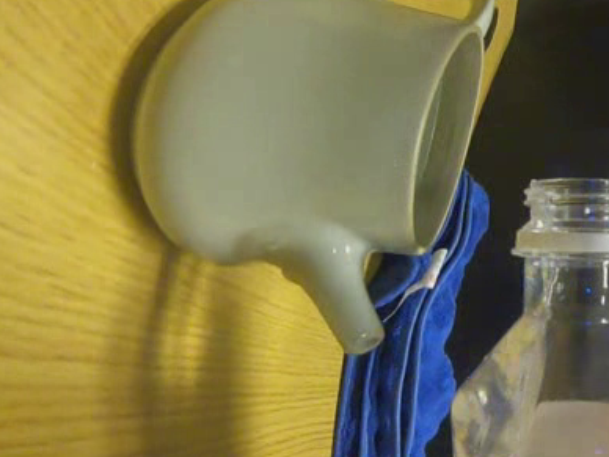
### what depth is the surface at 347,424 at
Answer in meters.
0.164 m

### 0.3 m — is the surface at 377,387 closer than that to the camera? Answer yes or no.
yes

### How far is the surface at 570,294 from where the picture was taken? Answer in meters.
0.089 m

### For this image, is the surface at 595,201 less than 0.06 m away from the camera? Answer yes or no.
no

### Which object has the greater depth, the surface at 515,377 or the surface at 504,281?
the surface at 504,281

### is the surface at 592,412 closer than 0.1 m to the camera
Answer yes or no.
yes

